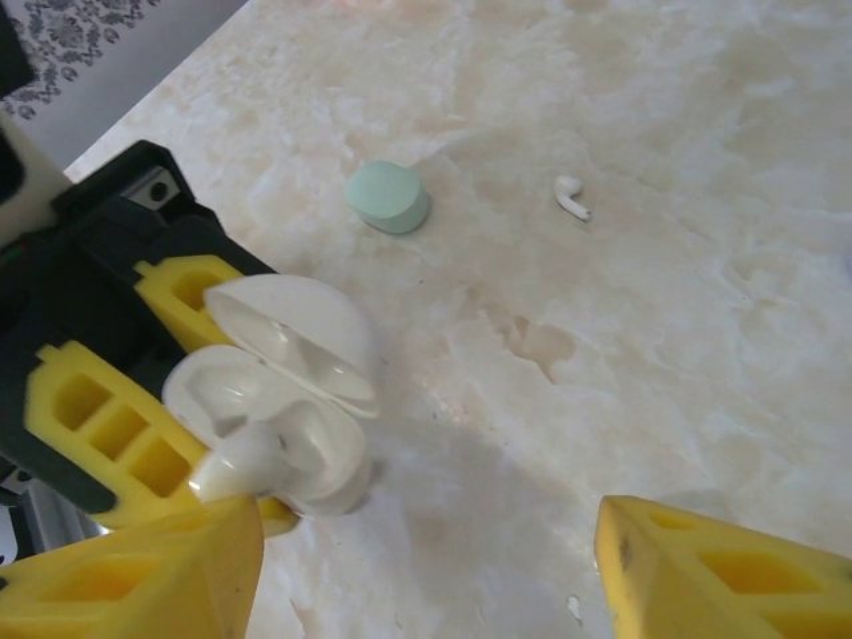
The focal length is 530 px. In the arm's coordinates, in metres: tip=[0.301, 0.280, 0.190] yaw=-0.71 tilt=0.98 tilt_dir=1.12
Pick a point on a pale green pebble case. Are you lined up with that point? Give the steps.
Pale green pebble case: at (386, 193)
Spot straight below the gripper: (561, 569)
Gap right in the image ~ -0.082 m
Gap up in the image ~ 0.222 m
Image right, in the arm's axes = (cos(yaw), sin(yaw)) = (cos(-0.71), sin(-0.71)) = (0.758, -0.652)
Image up, in the arm's axes = (-sin(yaw), cos(yaw)) = (0.652, 0.758)
Move = gap right * image right + gap up * image up = -0.082 * (0.758, -0.652) + 0.222 * (0.652, 0.758) = (0.083, 0.222) m
New position = tip + move = (0.301, 0.280) + (0.083, 0.222) = (0.384, 0.502) m
Distance to move = sqrt(0.083**2 + 0.222**2) = 0.237 m
Lined up (within 0.02 m)? 0.237 >= 0.02, so no
